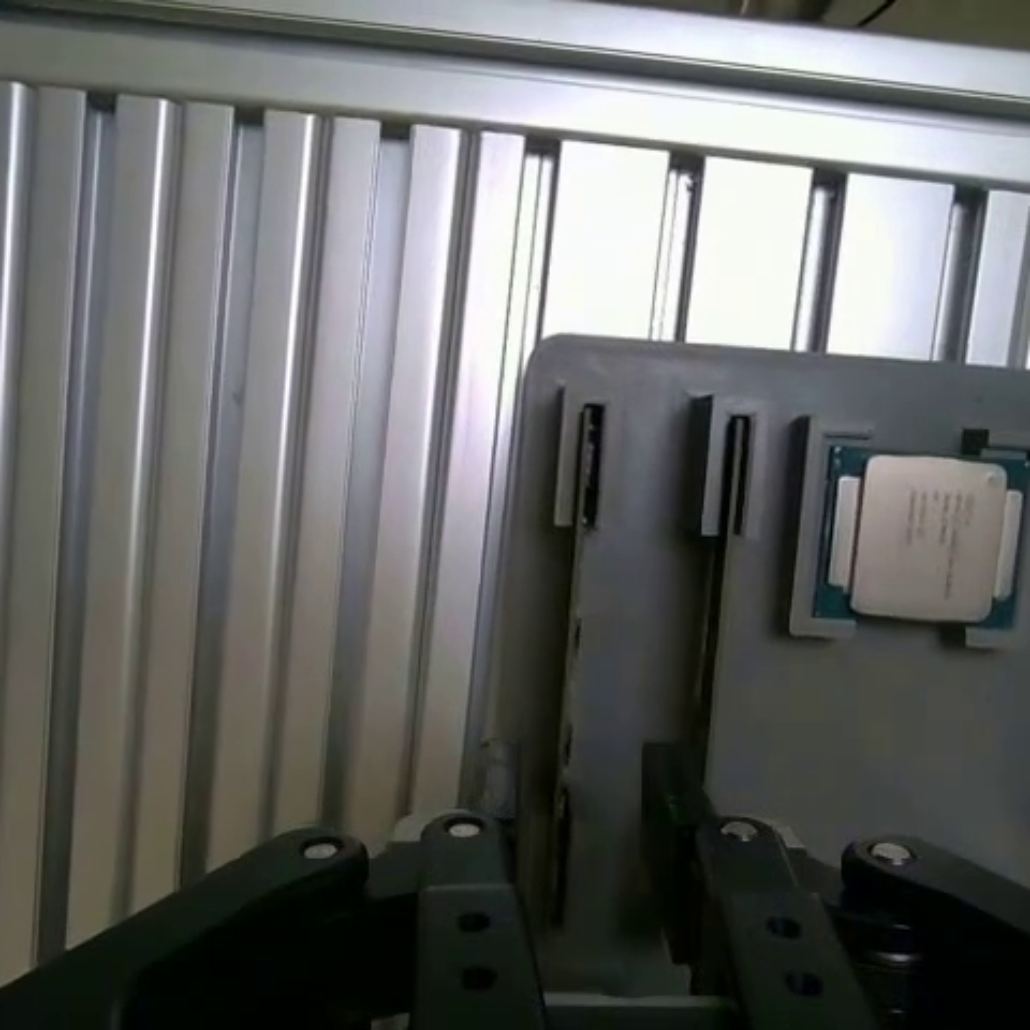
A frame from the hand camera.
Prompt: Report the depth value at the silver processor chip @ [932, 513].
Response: 21.5 cm.

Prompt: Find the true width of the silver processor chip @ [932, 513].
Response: 3.8 cm.

